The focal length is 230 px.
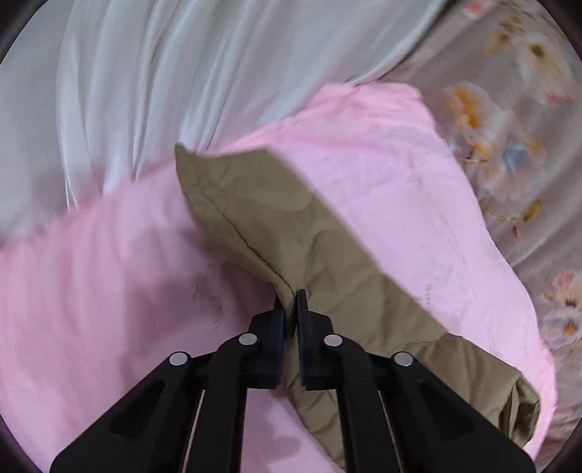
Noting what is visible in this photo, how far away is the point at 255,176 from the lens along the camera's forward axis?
0.581ft

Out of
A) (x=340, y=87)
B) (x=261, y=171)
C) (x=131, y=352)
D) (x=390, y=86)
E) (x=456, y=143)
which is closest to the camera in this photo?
(x=131, y=352)

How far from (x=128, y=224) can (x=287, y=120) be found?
199 millimetres

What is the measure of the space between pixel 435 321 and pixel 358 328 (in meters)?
0.093

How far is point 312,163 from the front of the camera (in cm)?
21.6

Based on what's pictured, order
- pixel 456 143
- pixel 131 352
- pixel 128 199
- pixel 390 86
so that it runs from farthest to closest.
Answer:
pixel 456 143, pixel 390 86, pixel 128 199, pixel 131 352

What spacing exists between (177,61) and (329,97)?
0.197 m

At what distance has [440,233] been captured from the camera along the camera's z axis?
243 mm

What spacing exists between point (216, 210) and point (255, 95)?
5.95 inches

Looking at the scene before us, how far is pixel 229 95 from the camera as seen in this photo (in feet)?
0.633

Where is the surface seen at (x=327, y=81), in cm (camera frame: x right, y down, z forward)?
(5.0, -21.3, 25.9)

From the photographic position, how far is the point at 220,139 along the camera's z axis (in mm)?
206

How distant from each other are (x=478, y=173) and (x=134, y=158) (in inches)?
24.04

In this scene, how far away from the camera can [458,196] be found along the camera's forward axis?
28.6 centimetres

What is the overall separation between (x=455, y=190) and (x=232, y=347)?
1.212 feet

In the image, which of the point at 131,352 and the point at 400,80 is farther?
the point at 400,80

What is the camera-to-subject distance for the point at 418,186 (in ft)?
0.822

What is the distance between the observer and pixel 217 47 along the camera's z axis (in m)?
0.130

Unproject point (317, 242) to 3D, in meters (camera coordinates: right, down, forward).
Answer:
(0.019, 0.005, 0.168)

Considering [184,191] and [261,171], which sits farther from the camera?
[261,171]

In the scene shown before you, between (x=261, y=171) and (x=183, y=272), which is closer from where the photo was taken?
(x=183, y=272)

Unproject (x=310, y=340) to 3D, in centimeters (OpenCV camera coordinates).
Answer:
(0.7, 3.9, 8.0)

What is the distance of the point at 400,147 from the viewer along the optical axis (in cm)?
25.5
